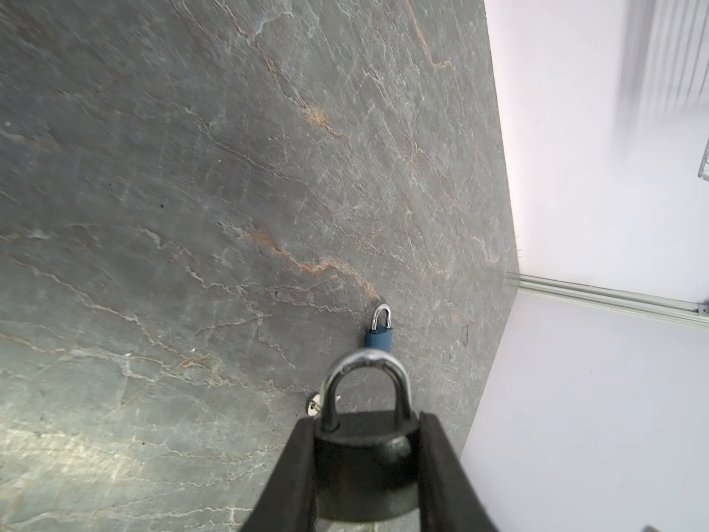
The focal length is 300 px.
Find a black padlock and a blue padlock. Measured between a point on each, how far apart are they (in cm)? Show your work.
Black padlock: at (365, 444), depth ≈ 8.4 cm
Blue padlock: at (379, 336), depth ≈ 32.4 cm
Difference across the image ≈ 3.2 cm
Depth difference = 32.4 − 8.4 = 24.0 cm
Straight-line distance = √(difference across the image² + depth difference²) = √(3.2² + 24.0²) = 24.2 cm
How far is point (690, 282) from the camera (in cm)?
62.8
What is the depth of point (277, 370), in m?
0.244
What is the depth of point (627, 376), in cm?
65.2
